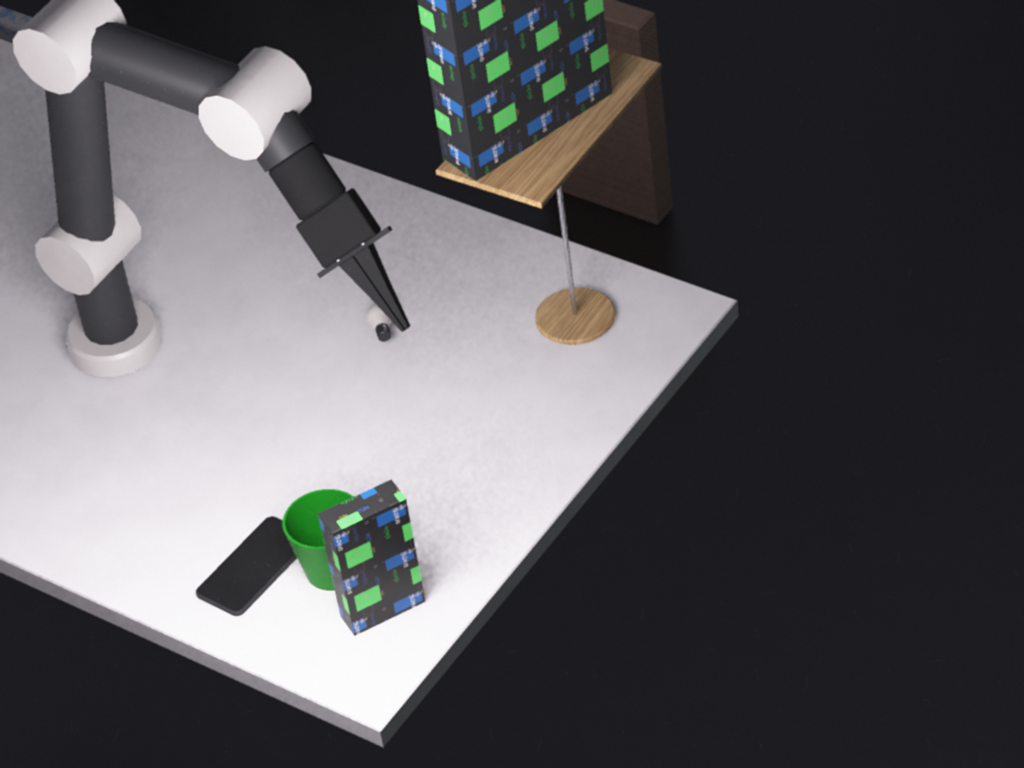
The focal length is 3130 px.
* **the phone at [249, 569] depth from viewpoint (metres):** 3.54
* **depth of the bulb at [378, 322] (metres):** 3.79
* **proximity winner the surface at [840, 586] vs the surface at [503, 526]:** surface at [503, 526]
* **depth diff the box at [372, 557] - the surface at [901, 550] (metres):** -1.28
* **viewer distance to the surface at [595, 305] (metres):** 3.79
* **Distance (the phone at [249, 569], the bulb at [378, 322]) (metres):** 0.40
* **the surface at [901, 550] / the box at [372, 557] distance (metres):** 1.48
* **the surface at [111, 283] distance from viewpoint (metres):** 3.73
